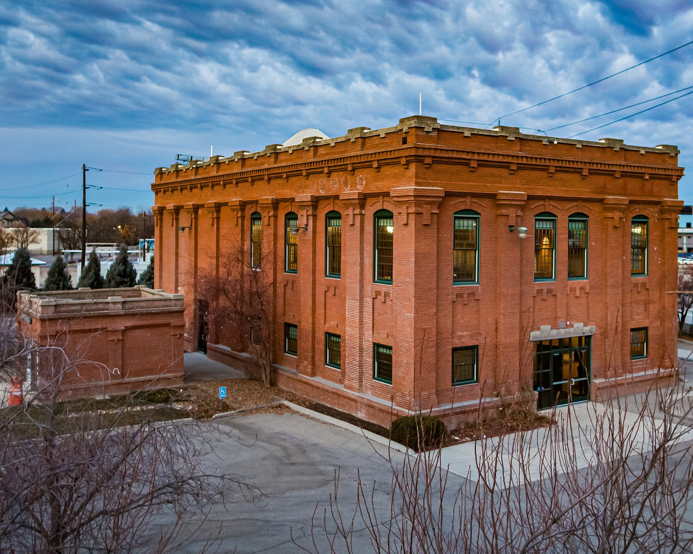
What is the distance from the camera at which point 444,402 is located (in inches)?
775

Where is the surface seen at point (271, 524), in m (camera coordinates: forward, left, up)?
(12.98, 1.58, -5.24)

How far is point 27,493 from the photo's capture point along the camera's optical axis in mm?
6955

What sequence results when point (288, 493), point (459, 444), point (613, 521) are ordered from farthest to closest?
point (459, 444) > point (288, 493) > point (613, 521)

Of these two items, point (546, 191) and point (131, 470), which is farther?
point (546, 191)

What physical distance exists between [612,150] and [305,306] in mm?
12935

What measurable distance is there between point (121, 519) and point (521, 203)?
16.9 m

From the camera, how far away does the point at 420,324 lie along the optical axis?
1889 cm

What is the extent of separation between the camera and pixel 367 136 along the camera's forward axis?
2057 centimetres

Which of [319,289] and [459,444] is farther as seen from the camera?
[319,289]

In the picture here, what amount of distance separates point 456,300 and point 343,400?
5.41 m

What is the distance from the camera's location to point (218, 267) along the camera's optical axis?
2759cm

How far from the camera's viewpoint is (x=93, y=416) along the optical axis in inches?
341

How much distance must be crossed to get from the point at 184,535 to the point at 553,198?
16220 millimetres

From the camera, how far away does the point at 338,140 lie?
21.7 meters

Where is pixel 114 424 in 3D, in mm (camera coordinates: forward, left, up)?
(8331, 3141, -1996)

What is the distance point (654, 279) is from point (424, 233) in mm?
11494

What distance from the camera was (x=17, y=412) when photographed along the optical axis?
303 inches

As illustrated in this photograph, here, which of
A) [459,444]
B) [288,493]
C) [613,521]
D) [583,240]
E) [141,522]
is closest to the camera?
[613,521]

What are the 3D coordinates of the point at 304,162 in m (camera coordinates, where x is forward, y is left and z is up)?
(23.28, 1.59, 4.34)

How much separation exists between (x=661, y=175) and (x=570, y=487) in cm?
2169

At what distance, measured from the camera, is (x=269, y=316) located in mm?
25849
